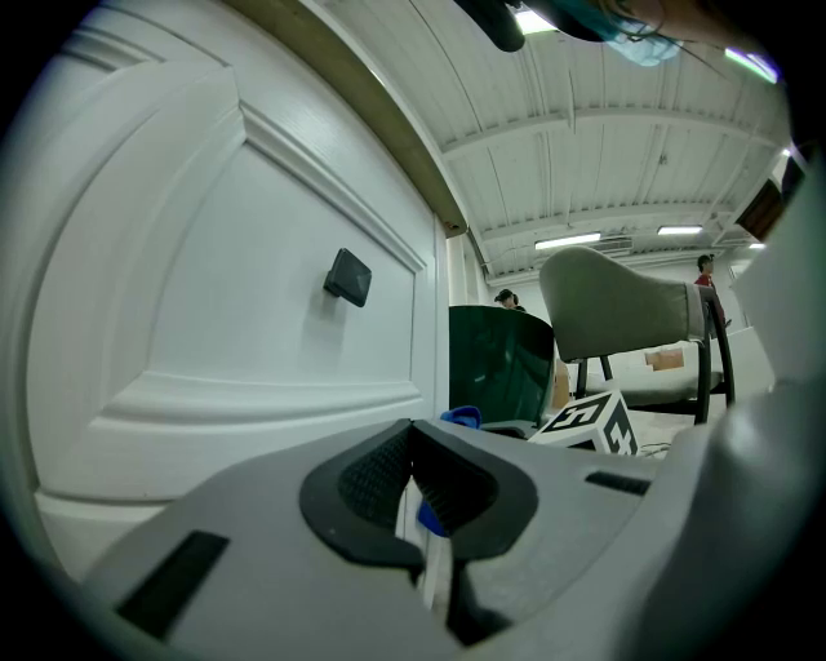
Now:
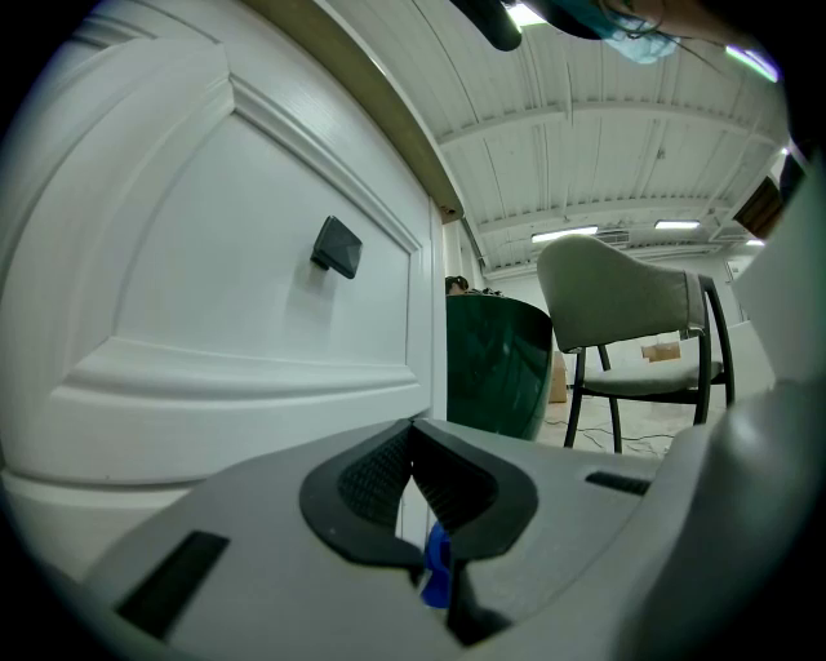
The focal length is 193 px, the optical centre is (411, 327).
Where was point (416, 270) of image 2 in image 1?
[420, 289]
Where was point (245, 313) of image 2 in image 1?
[264, 343]
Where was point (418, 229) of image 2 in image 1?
[423, 247]
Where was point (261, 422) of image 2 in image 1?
[281, 442]
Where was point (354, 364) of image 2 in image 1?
[362, 384]
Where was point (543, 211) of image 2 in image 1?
[547, 218]
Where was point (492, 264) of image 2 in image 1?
[495, 270]
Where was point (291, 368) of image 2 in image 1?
[306, 391]
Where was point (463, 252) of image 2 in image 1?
[467, 259]
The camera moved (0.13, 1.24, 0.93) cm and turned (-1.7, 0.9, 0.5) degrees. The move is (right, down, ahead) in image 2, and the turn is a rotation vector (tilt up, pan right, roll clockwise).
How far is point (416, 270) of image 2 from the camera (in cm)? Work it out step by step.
In image 1: (420, 289)
Lens distortion: small
With the camera's turn undone = (420, 289) rotated by (1.7, -0.9, -0.5) degrees = (417, 283)
Parallax in y = 283 - 270 = 13 px
Pixels from centre = 283 - 327 = -44 px
Depth = (focal length * move down - pixels from centre * move ahead) / parallax = (193 * 1.24 - (-44) * 0.93) / 13 = (239.32 - (-40.92)) / 13 = 280.24 / 13 = 21.6 cm
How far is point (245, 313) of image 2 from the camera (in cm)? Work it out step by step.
In image 1: (264, 343)
Lens distortion: too large to triangulate
Depth ~ 7.2 cm
